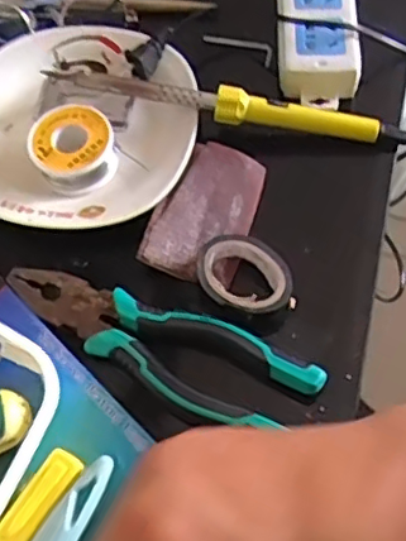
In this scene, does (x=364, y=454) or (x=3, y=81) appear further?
(x=3, y=81)

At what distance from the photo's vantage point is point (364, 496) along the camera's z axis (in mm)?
224

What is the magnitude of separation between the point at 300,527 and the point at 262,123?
1.031ft

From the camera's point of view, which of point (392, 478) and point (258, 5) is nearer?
point (392, 478)

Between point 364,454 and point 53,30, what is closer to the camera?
point 364,454

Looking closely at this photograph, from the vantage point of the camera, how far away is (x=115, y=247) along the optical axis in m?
0.459

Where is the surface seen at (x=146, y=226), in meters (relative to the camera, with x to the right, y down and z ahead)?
(-0.036, -0.028, 0.457)

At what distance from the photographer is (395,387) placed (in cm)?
88.8

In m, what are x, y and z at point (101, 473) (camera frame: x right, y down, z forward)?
(-0.053, 0.106, 0.391)

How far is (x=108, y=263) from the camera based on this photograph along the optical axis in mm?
462

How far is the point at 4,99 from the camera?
499 mm

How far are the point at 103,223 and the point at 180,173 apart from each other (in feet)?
0.188

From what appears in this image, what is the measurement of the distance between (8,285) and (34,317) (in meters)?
0.028

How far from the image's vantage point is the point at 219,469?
0.237m

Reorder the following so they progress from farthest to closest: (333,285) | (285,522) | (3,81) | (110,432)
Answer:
(3,81) > (333,285) > (110,432) > (285,522)

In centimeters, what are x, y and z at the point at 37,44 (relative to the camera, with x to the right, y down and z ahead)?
(-11.7, -16.0, 51.1)

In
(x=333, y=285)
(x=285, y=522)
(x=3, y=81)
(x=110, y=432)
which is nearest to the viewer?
(x=285, y=522)

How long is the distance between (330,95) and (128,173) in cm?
15.1

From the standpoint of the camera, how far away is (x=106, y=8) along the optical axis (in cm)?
53.1

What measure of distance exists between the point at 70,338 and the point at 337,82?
0.801 ft

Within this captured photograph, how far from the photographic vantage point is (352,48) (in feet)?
1.606

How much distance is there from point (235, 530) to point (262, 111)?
311mm

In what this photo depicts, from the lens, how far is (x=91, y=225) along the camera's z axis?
45.3 centimetres
